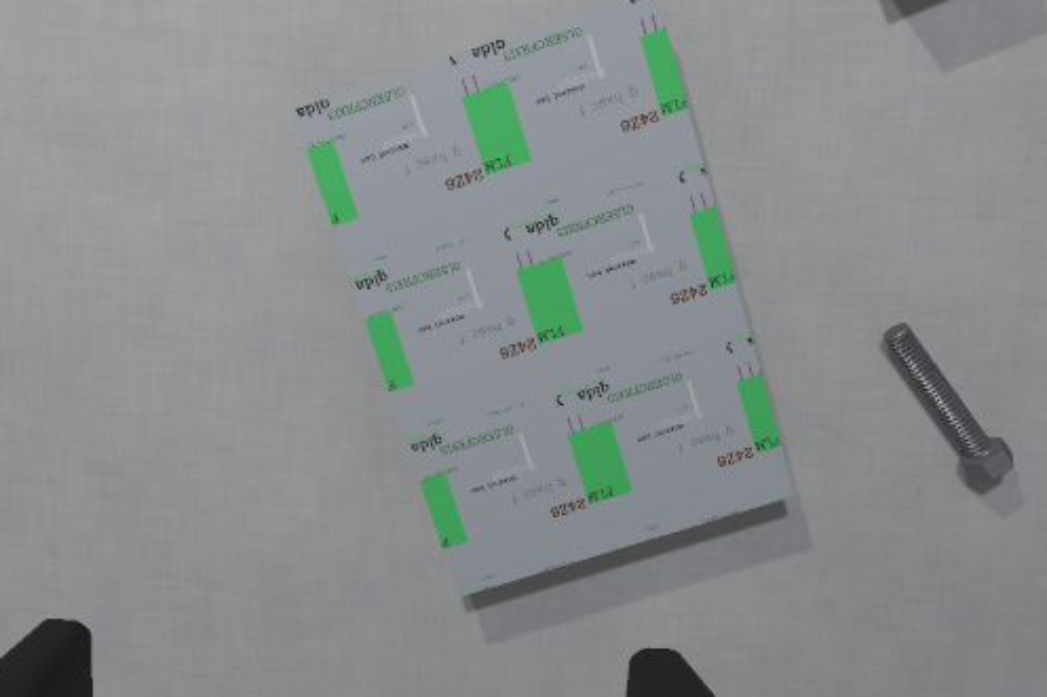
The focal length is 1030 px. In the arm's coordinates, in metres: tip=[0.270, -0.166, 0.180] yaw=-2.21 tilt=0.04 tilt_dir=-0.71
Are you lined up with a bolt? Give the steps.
Bolt: pixel (950, 408)
Going straight down, the gripper lands at: (393, 317)
Error right in the image ≈ 0.210 m
Error up in the image ≈ -0.027 m
Image right, in the arm's axes = (cos(yaw), sin(yaw)) = (cos(-2.21), sin(-2.21)) = (-0.597, -0.803)
Image up, in the arm's axes = (-sin(yaw), cos(yaw)) = (0.803, -0.597)
Move = error right × image right + error up × image up = 0.210 × (-0.597, -0.803) + (-0.027) × (0.803, -0.597) = (-0.147, -0.153) m
New position = tip + move = (0.270, -0.166) + (-0.147, -0.153) = (0.123, -0.319) m
Distance to move = √((-0.147)² + (-0.153)²) = 0.212 m
Lined up (within 0.02 m)? 0.212 ≥ 0.02, so no
